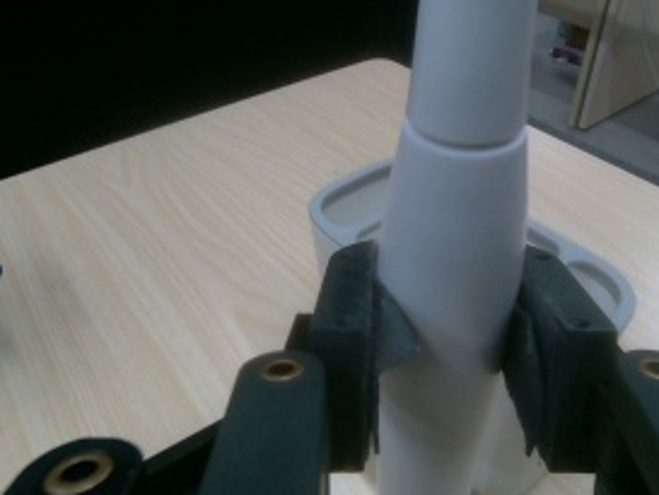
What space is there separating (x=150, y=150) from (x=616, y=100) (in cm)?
180.9

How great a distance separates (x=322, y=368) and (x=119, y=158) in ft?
1.61

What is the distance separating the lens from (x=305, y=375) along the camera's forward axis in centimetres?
6.9

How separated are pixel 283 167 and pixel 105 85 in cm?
31.1

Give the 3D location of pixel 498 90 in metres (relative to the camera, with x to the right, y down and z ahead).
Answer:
(0.023, -0.021, 0.068)

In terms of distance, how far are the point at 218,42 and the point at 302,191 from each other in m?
0.37

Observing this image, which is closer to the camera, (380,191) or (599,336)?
(599,336)

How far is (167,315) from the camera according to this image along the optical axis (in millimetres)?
362

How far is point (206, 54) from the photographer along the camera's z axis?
0.71m

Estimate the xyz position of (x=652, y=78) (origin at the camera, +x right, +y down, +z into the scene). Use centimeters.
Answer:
(122.3, -64.2, 185.1)

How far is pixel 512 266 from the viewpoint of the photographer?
83 millimetres

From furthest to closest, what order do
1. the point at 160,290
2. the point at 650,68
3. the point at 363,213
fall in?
the point at 650,68
the point at 160,290
the point at 363,213

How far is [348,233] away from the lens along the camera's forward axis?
0.24 metres

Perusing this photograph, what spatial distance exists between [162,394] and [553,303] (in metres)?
0.28

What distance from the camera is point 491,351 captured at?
90mm

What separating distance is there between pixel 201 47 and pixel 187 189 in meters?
0.32

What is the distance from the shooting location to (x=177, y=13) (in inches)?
26.30

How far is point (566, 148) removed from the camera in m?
0.49

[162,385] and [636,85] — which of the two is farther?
[636,85]

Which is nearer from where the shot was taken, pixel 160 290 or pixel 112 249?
pixel 160 290

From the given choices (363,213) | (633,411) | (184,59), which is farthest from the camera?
(184,59)

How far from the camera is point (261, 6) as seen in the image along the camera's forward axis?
0.73m

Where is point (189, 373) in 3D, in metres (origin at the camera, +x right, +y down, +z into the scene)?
(-0.083, 0.075, 0.326)
